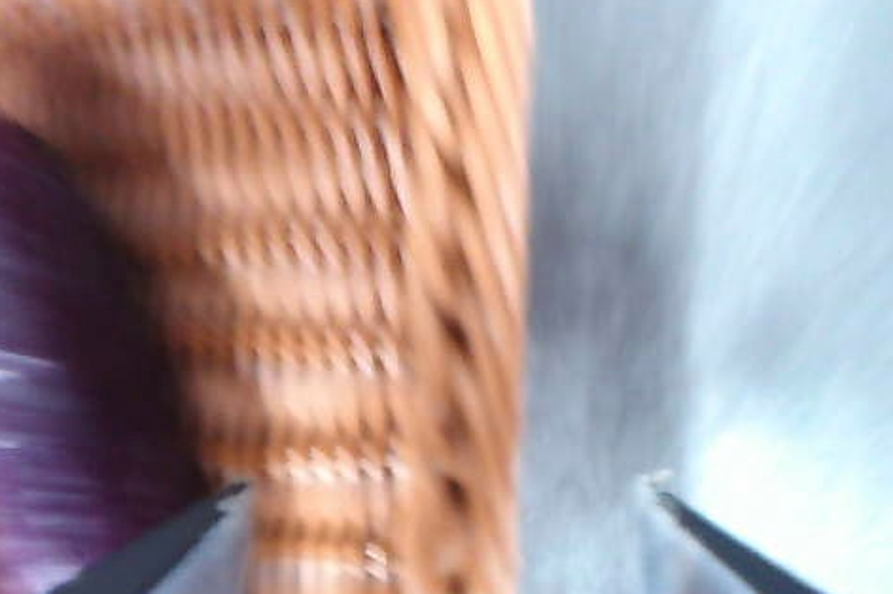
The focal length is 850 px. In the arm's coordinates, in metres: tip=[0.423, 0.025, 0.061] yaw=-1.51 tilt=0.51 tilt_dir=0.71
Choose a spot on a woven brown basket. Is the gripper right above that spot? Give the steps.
Woven brown basket: at (279, 76)
Spot straight below the gripper: (458, 502)
Gap right in the image: about -0.049 m
Gap up in the image: about 0.080 m
Image right, in the arm's axes = (cos(yaw), sin(yaw)) = (cos(-1.51), sin(-1.51)) = (0.061, -0.998)
Image up, in the arm's axes = (-sin(yaw), cos(yaw)) = (0.998, 0.061)
Move = gap right * image right + gap up * image up = -0.049 * (0.061, -0.998) + 0.080 * (0.998, 0.061) = (0.077, 0.054) m
Goal = tip + move = (0.423, 0.025) + (0.077, 0.054) = (0.500, 0.079) m
Length of the move = sqrt(0.077^2 + 0.054^2) = 0.094 m
Lined up (within 0.02 m)? 0.094 >= 0.02, so no
